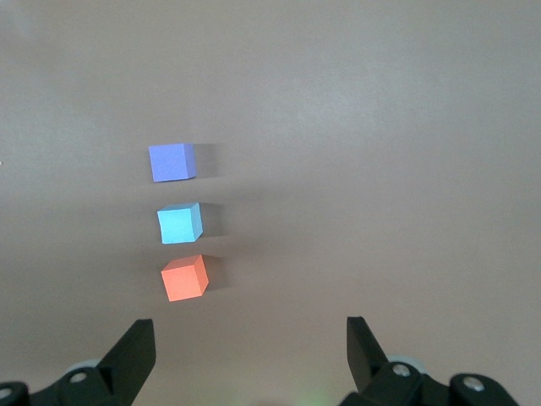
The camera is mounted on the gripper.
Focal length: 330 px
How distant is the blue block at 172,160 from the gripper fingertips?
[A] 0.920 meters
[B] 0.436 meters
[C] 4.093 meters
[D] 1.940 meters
B
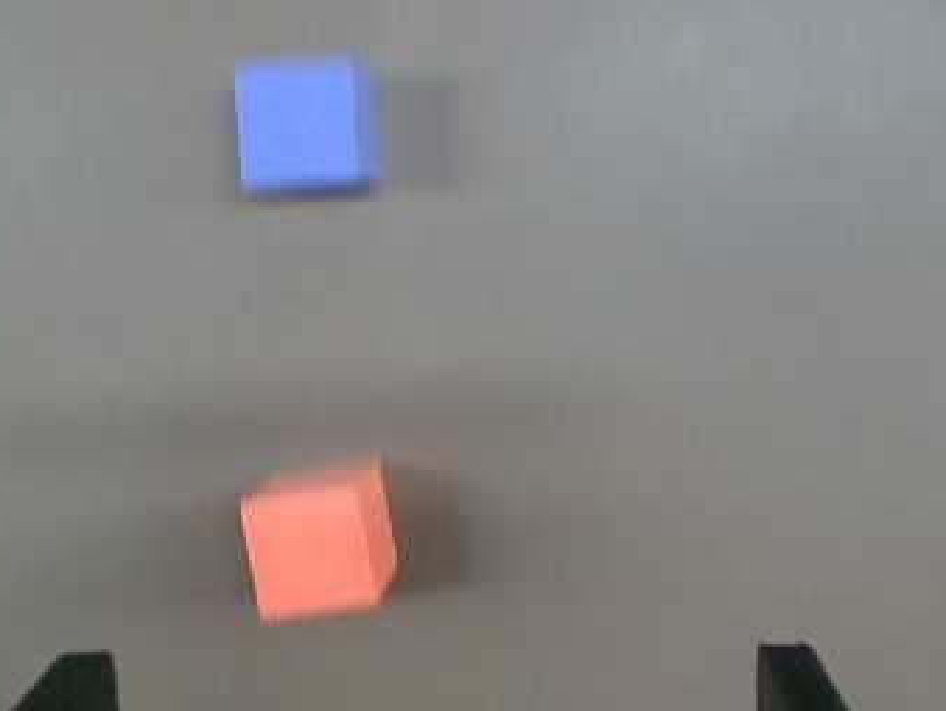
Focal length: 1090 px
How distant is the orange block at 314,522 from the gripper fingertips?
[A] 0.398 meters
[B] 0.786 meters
A
